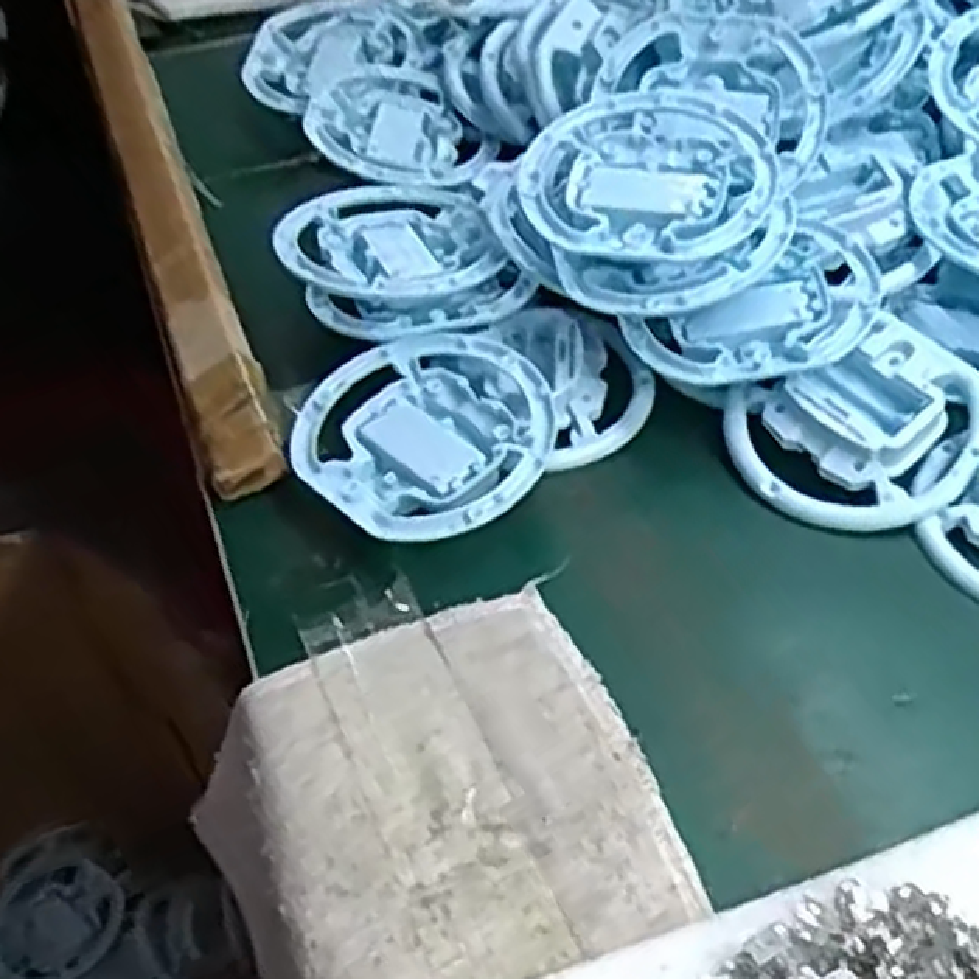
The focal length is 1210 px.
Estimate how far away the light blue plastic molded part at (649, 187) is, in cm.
51.4
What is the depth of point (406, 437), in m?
0.478
